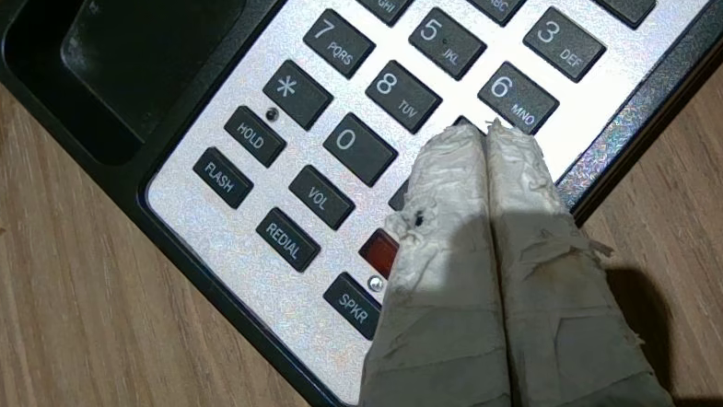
lens-to-red key at (378, 250) distance: 5.3 inches.
the keys at (428, 45) distance to camera: 5.2 inches.
the keys at (428, 45) to the red key at (378, 250) straight line: 1.9 inches.
measured depth of the point at (499, 331): 3.0 inches.
the point at (584, 258) distance to camera: 3.3 inches.
nearer of the point at (262, 38) and the point at (506, 146): The point at (506, 146).
